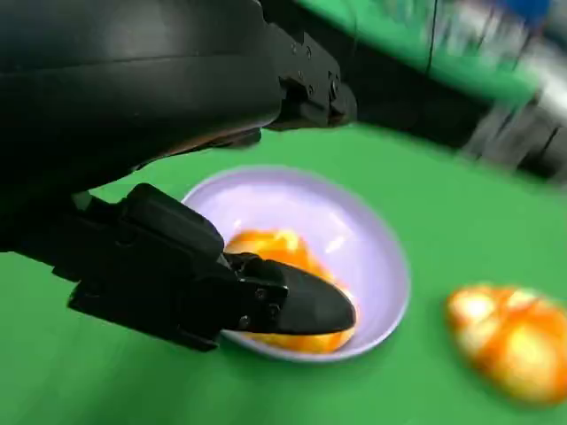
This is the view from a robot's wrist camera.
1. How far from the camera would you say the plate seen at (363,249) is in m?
0.327 m
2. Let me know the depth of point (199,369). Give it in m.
0.215 m
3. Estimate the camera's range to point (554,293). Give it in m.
0.361 m
